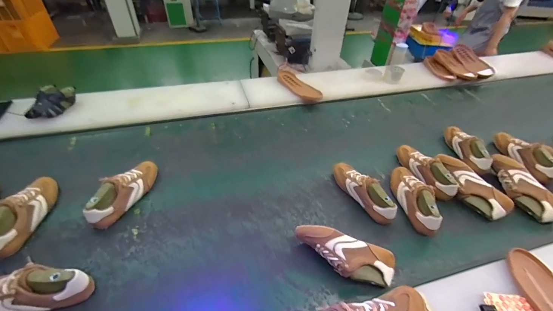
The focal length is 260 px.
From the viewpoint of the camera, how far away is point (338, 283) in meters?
0.64

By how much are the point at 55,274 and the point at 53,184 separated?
37.0 cm

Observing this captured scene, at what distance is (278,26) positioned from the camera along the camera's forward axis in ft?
5.05

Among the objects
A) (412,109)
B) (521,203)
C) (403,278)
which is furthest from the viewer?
(412,109)

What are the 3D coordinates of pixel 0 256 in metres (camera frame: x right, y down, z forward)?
(-0.660, 0.241, 0.628)

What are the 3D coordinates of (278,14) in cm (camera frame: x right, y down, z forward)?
(1.4, -96.3, 179.7)

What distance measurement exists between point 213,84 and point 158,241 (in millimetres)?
779

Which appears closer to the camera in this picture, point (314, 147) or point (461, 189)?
point (461, 189)

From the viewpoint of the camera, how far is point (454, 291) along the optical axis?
60.9 centimetres

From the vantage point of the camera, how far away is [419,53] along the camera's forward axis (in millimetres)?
1877

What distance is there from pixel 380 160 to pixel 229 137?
0.59 m

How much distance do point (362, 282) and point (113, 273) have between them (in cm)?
60.1

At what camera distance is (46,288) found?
543mm

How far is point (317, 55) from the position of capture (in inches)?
56.19

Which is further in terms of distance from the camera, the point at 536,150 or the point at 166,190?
the point at 536,150

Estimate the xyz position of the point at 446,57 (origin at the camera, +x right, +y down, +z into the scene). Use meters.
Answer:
(0.989, -0.571, 1.528)

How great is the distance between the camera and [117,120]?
42.84 inches

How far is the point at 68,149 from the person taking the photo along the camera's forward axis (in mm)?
972

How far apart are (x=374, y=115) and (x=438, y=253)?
26.48 inches

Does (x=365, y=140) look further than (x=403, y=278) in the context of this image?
Yes

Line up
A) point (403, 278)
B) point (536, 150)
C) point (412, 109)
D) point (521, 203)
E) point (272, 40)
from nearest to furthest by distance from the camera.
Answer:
1. point (403, 278)
2. point (521, 203)
3. point (536, 150)
4. point (412, 109)
5. point (272, 40)

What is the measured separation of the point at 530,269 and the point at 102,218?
3.489 feet

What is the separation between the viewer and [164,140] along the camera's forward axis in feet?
3.28
